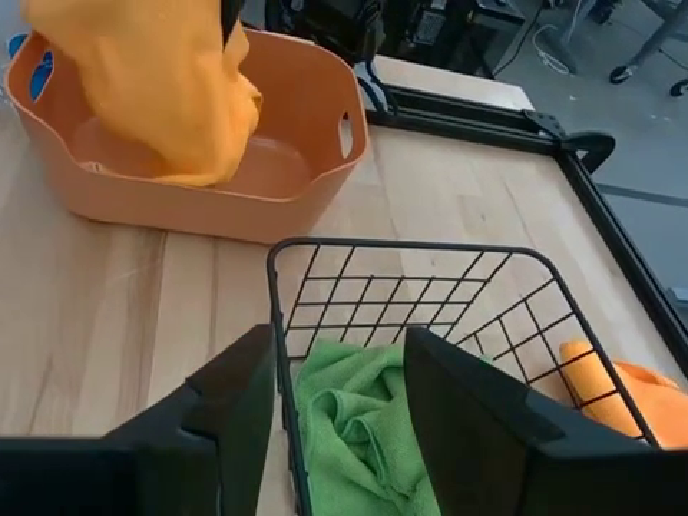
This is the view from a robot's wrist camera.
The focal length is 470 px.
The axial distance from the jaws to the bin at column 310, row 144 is 41.8 cm.
